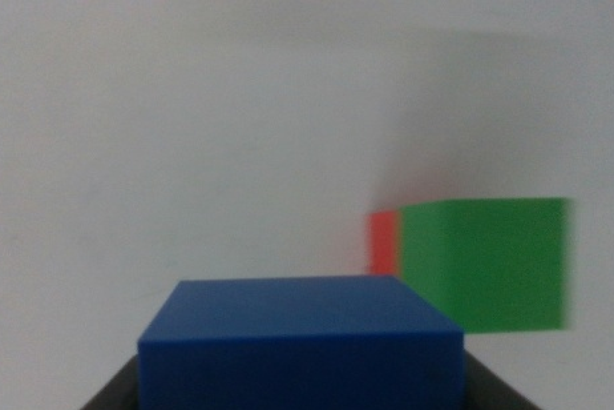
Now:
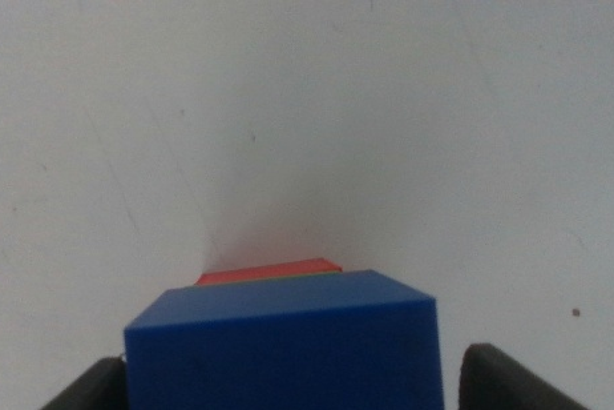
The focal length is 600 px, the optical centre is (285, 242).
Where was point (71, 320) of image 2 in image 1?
[268, 241]
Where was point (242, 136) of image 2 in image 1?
[402, 111]
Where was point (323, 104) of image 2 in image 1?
[463, 92]
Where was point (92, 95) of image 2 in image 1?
[294, 73]
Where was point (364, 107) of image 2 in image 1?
[492, 96]
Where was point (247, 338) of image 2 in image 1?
moved
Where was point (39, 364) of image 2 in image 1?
[242, 273]
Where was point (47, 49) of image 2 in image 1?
[264, 37]
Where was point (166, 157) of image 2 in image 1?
[346, 123]
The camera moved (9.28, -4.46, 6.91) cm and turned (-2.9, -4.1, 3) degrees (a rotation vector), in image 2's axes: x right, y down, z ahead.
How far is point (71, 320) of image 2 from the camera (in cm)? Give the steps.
In image 1: (268, 241)
Lens distortion: small
With the camera's turn undone = (268, 241) rotated by (2.9, 4.1, -3) degrees = (310, 210)
Disparity in x = 310 − 71 = 239 px
Pixels from centre = 310 − 285 = 25 px
Depth = (focal length × move right − pixels from centre × move ahead) ÷ disparity = (600 × 9.28 − 25 × 6.91) ÷ 239 = (5568 − 172.75) ÷ 239 = 5395.25 ÷ 239 = 22.6 cm
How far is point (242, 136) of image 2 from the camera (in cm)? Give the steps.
In image 1: (402, 111)
Lens distortion: small
With the camera's turn undone = (402, 111) rotated by (2.9, 4.1, -3) degrees = (441, 69)
Disparity in x = 441 − 242 = 199 px
Pixels from centre = 441 − 285 = 156 px
Depth = (focal length × move right − pixels from centre × move ahead) ÷ disparity = (600 × 9.28 − 156 × 6.91) ÷ 199 = (5568 − 1077.96) ÷ 199 = 4490.04 ÷ 199 = 22.6 cm
